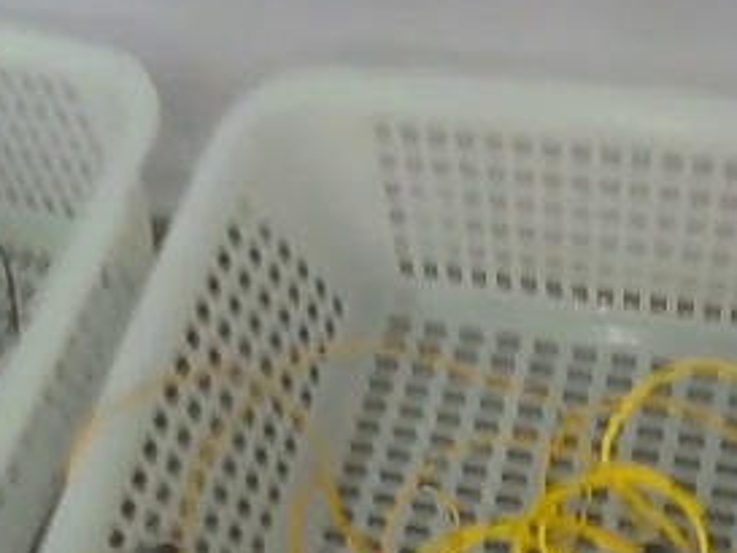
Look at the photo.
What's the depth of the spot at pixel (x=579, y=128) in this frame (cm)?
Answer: 36
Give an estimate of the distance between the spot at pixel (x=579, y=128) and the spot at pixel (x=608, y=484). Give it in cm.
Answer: 13
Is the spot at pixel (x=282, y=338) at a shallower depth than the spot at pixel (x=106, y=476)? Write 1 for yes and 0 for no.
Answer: 0
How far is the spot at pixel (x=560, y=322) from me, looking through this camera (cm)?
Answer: 43
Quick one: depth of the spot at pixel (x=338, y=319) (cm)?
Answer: 44
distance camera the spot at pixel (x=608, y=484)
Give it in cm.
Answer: 39
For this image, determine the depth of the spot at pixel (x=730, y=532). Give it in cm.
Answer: 37
